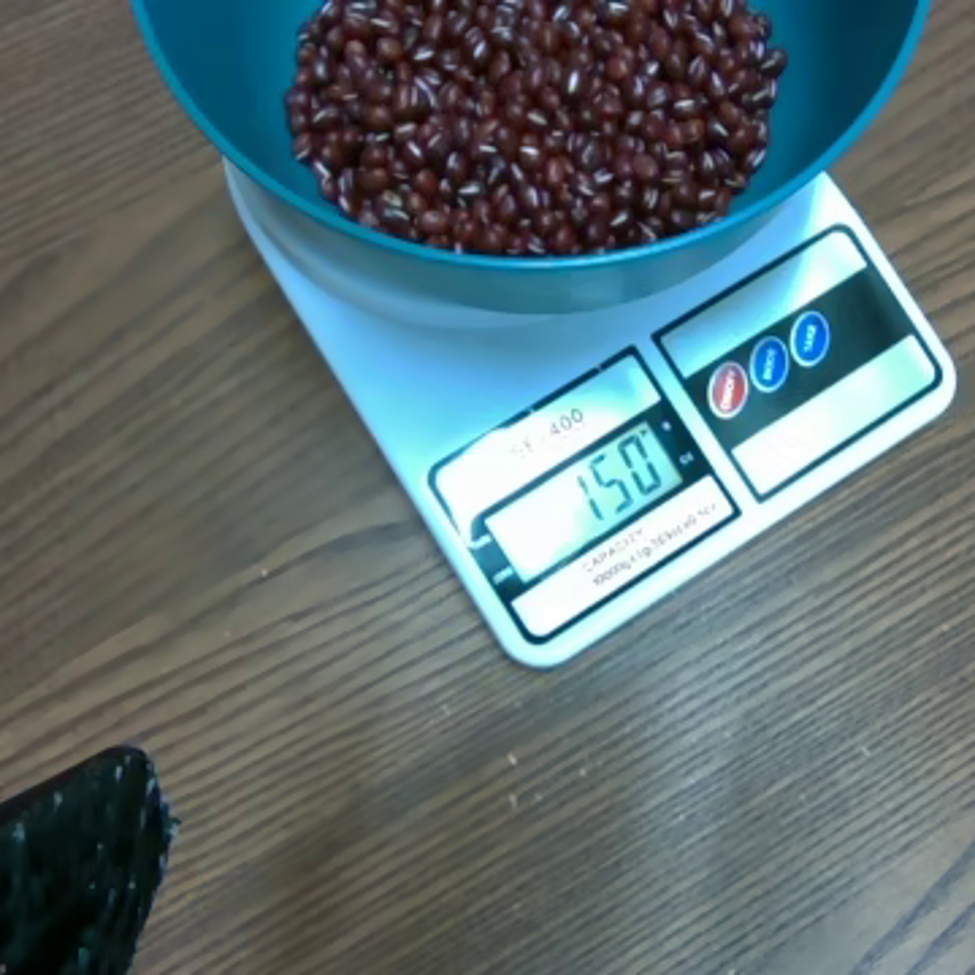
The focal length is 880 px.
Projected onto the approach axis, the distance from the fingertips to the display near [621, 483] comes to 0.147 m.
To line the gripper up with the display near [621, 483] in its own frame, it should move 0.007 m to the right and 0.032 m down.
